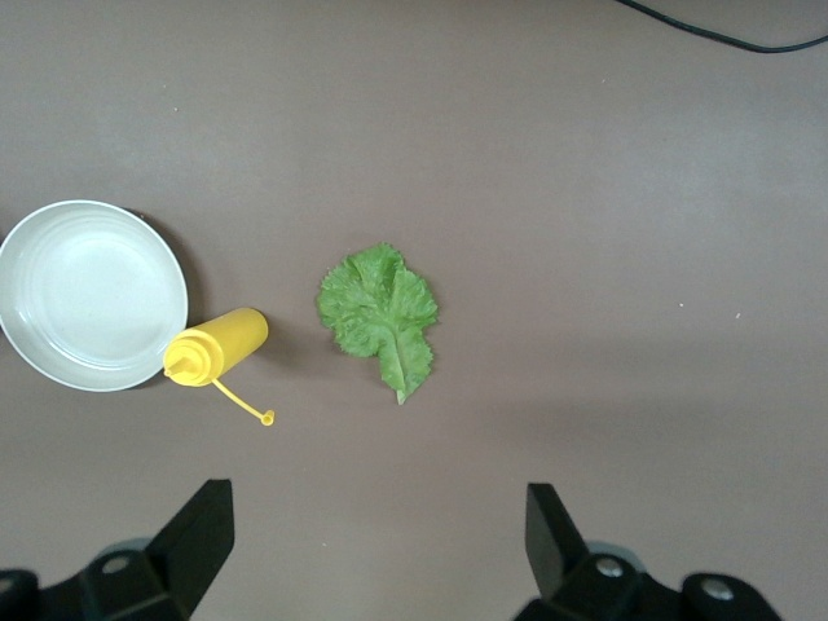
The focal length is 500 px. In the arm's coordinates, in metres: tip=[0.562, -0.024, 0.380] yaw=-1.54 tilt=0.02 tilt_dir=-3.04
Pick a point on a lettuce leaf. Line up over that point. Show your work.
Lettuce leaf: at (378, 307)
Where the gripper would land: (402, 322)
Error right in the image ≈ -0.025 m
Error up in the image ≈ 0.016 m
Image right, in the arm's axes = (cos(yaw), sin(yaw)) = (cos(-1.54), sin(-1.54)) = (0.031, -1.000)
Image up, in the arm's axes = (-sin(yaw), cos(yaw)) = (1.000, 0.031)
Move = error right · image right + error up · image up = -0.025 · (0.031, -1.000) + 0.016 · (1.000, 0.031) = (0.015, 0.025) m
Goal = tip + move = (0.562, -0.024) + (0.015, 0.025) = (0.577, 0.001) m
Length of the move = √(0.015² + 0.025²) = 0.029 m
Lined up before moving (within 0.02 m)? 0.029 ≥ 0.02, so no
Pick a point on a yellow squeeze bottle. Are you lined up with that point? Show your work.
Yellow squeeze bottle: at (211, 348)
Where the gripper would land: (402, 322)
Error right in the image ≈ -0.151 m
Error up in the image ≈ 0.001 m
Image right, in the arm's axes = (cos(yaw), sin(yaw)) = (cos(-1.54), sin(-1.54)) = (0.031, -1.000)
Image up, in the arm's axes = (-sin(yaw), cos(yaw)) = (1.000, 0.031)
Move = error right · image right + error up · image up = -0.151 · (0.031, -1.000) + 0.001 · (1.000, 0.031) = (-0.004, 0.151) m
Goal = tip + move = (0.562, -0.024) + (-0.004, 0.151) = (0.558, 0.127) m
Length of the move = √((-0.004)² + 0.151²) = 0.151 m
Lined up (within 0.02 m)? 0.151 ≥ 0.02, so no
